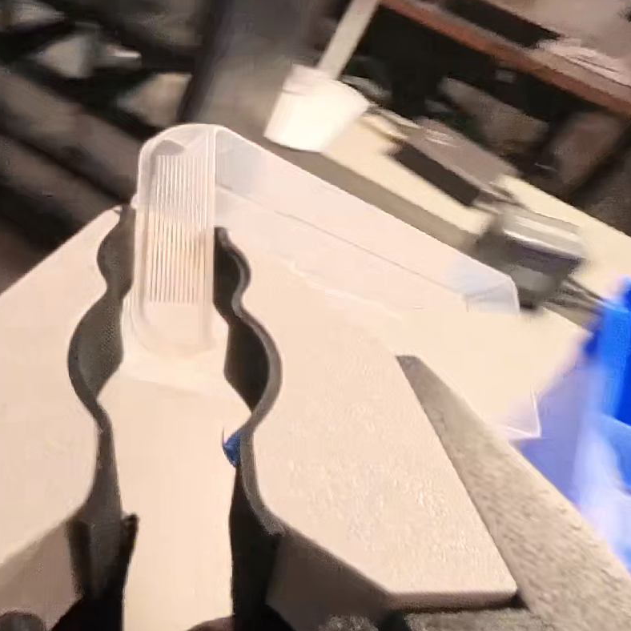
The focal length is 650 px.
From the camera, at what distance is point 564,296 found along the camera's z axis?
586 millimetres

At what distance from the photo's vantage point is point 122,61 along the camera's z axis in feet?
1.01

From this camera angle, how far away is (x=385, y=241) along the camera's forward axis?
0.744 feet

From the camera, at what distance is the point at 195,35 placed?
0.894 ft

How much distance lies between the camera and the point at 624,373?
1.499ft
